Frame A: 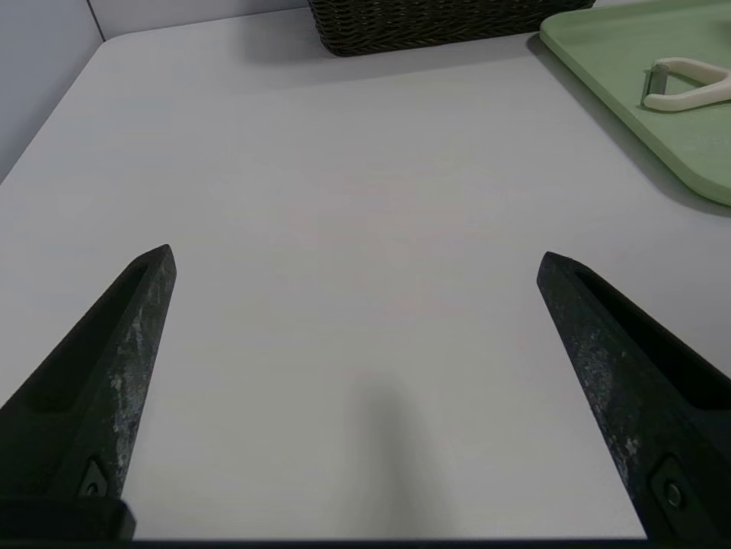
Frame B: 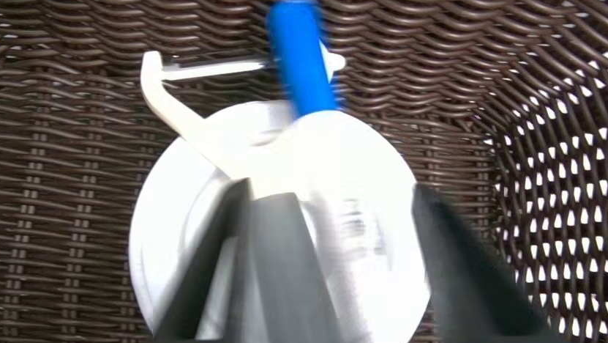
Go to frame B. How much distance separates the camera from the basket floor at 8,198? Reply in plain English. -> Relative to the camera, the basket floor at 8,198 sits at a depth of 18.2 centimetres.
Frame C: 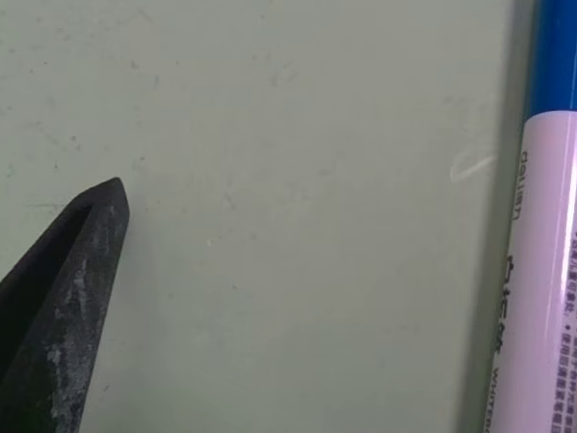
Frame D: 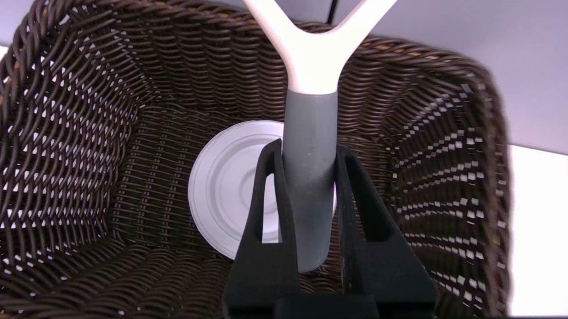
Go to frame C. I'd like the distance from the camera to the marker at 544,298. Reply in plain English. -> Relative to the camera, the marker at 544,298 sits at a depth of 10.5 centimetres.
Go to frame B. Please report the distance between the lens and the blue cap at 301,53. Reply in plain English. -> Relative to the camera, the blue cap at 301,53 sits at a depth of 16.0 centimetres.
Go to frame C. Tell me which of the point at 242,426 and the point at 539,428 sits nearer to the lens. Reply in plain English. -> The nearer to the camera, of the point at 242,426 and the point at 539,428, is the point at 539,428.
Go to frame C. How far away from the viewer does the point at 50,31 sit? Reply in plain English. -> The camera is separated from the point at 50,31 by 14.9 centimetres.
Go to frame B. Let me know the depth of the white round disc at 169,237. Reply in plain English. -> The camera's distance to the white round disc at 169,237 comes out to 15.2 centimetres.
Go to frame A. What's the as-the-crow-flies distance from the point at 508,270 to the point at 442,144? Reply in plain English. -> The straight-line distance between the point at 508,270 and the point at 442,144 is 11.8 centimetres.
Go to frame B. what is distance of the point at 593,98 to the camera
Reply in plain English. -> Relative to the camera, the point at 593,98 sits at a depth of 18.7 centimetres.
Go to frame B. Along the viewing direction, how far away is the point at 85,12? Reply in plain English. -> The scene depth at the point at 85,12 is 17.6 centimetres.
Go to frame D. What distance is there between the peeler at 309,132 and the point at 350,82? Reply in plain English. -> The 3D distance between the peeler at 309,132 and the point at 350,82 comes to 12.5 centimetres.
